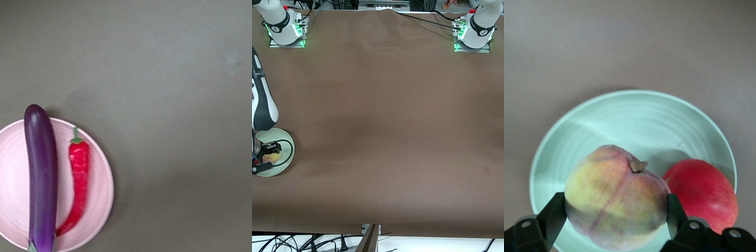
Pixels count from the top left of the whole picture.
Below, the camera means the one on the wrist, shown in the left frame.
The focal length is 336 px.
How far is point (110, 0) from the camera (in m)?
0.451
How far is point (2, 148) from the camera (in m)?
0.480
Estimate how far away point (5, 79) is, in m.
0.481
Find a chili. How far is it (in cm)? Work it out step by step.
Location: (78, 186)
Edges: (69, 230), (83, 140)
Span in pixels = sqrt((83 - 69)**2 + (230 - 140)**2) = 91 px
True span ~ 13.5 cm
Distance = focal length * true span / span in pixels = 336 * 13.5 / 91 = 49.8 cm
